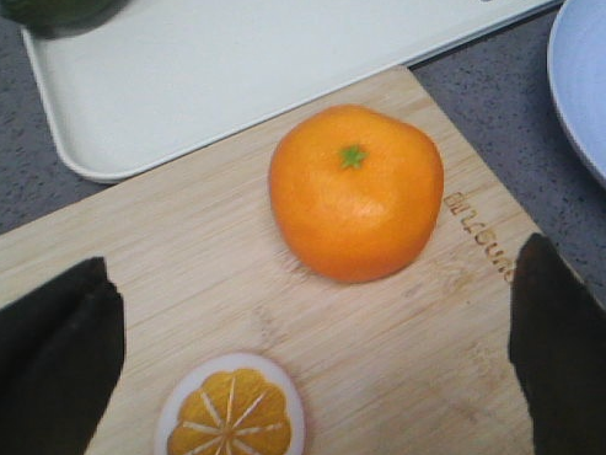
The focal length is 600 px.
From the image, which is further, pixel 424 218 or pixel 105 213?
pixel 105 213

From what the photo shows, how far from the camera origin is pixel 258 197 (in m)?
0.293

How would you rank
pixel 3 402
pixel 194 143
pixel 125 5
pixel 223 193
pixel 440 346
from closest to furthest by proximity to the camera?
pixel 3 402, pixel 440 346, pixel 223 193, pixel 194 143, pixel 125 5

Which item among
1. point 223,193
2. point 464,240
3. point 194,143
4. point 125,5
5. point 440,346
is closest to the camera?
point 440,346

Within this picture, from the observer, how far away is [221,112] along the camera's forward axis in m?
0.334

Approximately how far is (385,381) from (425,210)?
0.071m

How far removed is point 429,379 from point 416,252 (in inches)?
1.98

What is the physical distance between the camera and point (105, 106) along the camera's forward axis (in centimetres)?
34.2

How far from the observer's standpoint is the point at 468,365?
0.247 meters

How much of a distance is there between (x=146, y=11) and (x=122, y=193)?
14.6 centimetres

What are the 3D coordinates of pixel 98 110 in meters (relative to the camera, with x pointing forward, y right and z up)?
(0.341, -0.114, 0.066)

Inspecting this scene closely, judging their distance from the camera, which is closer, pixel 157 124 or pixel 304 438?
pixel 304 438

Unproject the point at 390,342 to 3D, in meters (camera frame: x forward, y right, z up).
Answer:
(0.255, 0.036, -0.048)

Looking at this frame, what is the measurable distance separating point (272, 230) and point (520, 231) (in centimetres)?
11.4

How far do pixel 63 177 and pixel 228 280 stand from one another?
4.54 inches

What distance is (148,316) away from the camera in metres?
0.267

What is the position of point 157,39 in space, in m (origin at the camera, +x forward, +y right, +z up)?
(0.365, -0.089, 0.114)

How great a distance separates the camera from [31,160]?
1.080 feet

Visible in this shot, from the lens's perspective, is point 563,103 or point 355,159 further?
point 563,103

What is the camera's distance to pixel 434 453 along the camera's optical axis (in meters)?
0.234

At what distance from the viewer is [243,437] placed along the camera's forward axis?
0.238 metres

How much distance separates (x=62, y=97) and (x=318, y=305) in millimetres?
197

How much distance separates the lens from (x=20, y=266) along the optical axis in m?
0.281
